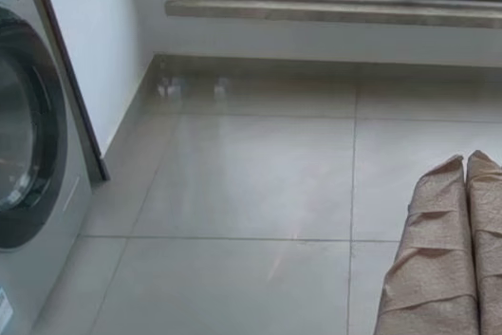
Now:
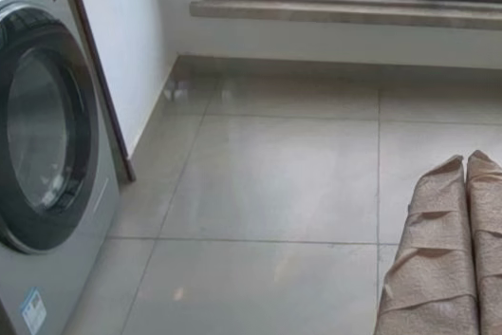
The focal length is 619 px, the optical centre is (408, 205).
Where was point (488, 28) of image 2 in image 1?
[463, 26]
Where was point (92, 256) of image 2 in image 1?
[63, 255]
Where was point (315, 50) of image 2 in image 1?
[292, 49]
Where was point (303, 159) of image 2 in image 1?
[278, 157]
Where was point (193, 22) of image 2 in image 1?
[168, 21]
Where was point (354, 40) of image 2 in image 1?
[331, 38]
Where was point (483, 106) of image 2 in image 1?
[460, 103]
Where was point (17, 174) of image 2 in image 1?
out of view
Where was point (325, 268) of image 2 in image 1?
[297, 265]
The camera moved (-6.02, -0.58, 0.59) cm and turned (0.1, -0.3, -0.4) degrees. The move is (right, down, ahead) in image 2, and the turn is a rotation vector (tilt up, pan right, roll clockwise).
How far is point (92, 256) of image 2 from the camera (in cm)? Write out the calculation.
In image 1: (63, 255)
Lens distortion: small
Without the rotation = (63, 255) rotated by (-0.1, 0.3, 0.4) degrees = (67, 254)
Parallax in x = 67 - 92 = -25 px
Pixels from centre = 67 - 408 = -341 px
Depth = (focal length * move right - pixels from centre * move ahead) / parallax = (619 * (-6.02) - (-341) * 0.59) / (-25) = (-3726.38 - (-201.19)) / (-25) = -3525.19 / (-25) = 141.0 cm
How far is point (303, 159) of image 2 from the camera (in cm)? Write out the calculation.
In image 1: (278, 157)
Lens distortion: small
Without the rotation = (278, 157) rotated by (-0.1, 0.3, 0.4) degrees = (282, 157)
Parallax in x = 282 - 303 = -21 px
Pixels from centre = 282 - 408 = -126 px
Depth = (focal length * move right - pixels from centre * move ahead) / parallax = (619 * (-6.02) - (-126) * 0.59) / (-21) = (-3726.38 - (-74.34)) / (-21) = -3652.04 / (-21) = 173.9 cm
